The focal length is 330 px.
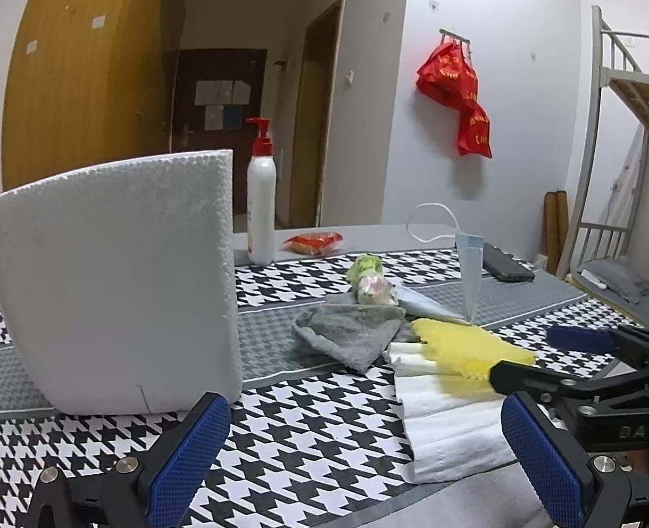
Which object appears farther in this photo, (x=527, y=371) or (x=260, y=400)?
(x=260, y=400)

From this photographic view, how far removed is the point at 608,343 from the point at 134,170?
0.31 meters

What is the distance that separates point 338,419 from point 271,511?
0.266 feet

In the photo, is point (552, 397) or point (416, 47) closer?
point (552, 397)

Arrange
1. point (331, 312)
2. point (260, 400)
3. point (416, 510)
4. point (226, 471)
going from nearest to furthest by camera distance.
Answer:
point (416, 510), point (226, 471), point (260, 400), point (331, 312)

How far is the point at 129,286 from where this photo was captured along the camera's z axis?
15.7cm

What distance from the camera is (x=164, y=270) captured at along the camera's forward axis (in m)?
0.16

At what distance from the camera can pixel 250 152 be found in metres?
3.71

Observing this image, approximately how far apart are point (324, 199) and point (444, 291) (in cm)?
189.7

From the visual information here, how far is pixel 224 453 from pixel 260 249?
30.1 cm

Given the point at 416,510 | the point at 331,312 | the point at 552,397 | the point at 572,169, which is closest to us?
the point at 552,397

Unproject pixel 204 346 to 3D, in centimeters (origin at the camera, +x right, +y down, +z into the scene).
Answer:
(-7.3, 4.7, 18.2)

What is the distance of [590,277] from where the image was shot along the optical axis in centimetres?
119.0

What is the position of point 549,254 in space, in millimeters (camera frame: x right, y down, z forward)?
(1630, -112, 1994)

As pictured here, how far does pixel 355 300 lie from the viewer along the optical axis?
1.033ft

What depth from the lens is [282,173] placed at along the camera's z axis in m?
3.25

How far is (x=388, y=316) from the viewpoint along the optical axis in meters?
0.29

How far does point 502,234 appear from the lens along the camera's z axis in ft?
6.19

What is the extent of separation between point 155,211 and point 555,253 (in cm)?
254.0

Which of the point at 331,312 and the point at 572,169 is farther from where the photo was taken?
the point at 572,169

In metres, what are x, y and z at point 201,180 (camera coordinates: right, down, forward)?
(-0.061, -0.042, 0.151)

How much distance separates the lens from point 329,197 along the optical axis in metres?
2.15

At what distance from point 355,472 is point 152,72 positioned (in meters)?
2.63
